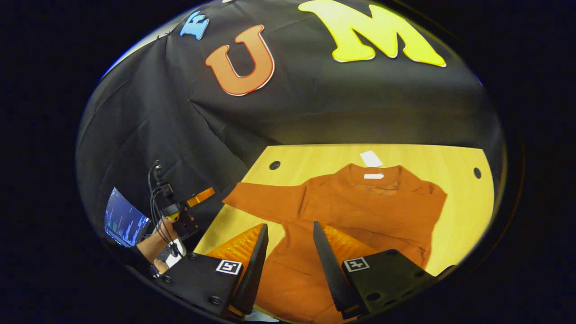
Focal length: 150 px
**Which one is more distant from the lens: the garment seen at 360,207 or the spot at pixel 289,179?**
the spot at pixel 289,179

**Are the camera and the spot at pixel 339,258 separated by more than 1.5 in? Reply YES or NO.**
YES

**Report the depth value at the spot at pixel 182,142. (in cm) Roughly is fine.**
about 58 cm

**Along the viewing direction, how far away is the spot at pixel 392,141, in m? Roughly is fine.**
about 0.43 m

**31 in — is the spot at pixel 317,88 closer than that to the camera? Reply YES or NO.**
YES

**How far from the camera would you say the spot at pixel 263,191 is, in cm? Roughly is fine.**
about 55 cm

